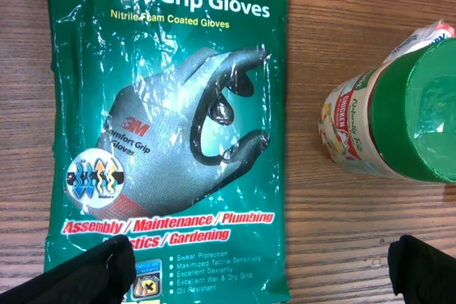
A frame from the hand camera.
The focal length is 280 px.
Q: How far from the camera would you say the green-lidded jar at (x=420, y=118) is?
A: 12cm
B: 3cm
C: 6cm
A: A
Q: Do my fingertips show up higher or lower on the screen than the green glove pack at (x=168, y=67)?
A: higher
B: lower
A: B
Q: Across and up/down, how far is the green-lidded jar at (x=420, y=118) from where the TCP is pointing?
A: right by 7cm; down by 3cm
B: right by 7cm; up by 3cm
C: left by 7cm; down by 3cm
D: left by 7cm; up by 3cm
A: B
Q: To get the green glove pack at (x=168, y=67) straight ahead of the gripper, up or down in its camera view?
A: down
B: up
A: B
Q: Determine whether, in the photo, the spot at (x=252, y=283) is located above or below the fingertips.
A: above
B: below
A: B
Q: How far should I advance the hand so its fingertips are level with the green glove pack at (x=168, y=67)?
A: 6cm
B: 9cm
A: B
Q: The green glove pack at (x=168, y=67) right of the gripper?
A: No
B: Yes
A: A
